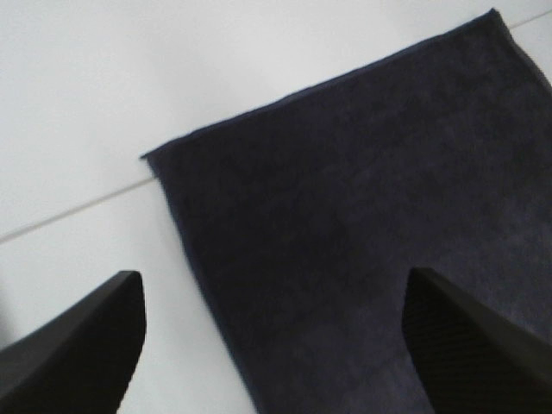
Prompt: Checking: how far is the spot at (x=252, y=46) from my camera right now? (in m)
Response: about 0.363 m

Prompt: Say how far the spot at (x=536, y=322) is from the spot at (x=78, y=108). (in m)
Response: about 0.372 m

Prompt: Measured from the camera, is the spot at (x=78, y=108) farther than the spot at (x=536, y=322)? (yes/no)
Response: yes

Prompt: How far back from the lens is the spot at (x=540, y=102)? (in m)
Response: about 0.353 m

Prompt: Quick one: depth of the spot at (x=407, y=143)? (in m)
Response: about 0.337 m

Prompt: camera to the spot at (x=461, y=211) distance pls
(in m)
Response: about 0.320 m

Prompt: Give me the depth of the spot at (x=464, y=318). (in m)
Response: about 0.090 m

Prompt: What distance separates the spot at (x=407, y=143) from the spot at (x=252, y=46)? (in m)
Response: about 0.153 m

